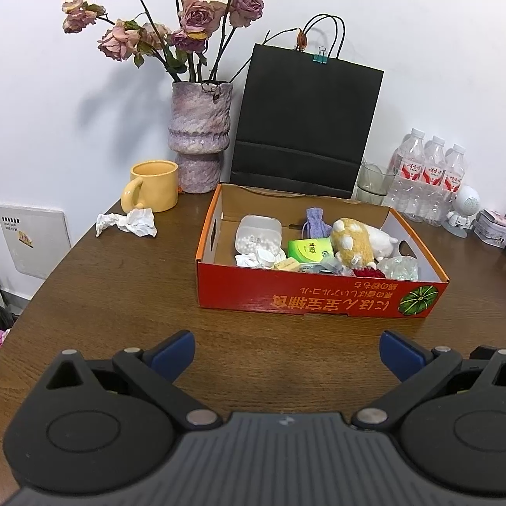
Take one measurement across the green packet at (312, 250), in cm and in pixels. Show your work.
Physical size ≈ 6.6 cm
Endpoints: (287, 252), (332, 249)
Size in pixels = √((332 − 287)² + (252 − 249)²) = 45 px
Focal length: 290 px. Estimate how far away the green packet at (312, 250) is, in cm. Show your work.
Depth = focal length × physical size / size in pixels = 290 × 6.6 / 45 = 42.5 cm
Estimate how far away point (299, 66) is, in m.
0.455
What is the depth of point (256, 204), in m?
0.508
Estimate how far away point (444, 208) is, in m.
0.680
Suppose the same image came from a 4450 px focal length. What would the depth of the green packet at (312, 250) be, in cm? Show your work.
Depth = focal length × physical size / size in pixels = 4450 × 6.6 / 45 = 652.7 cm
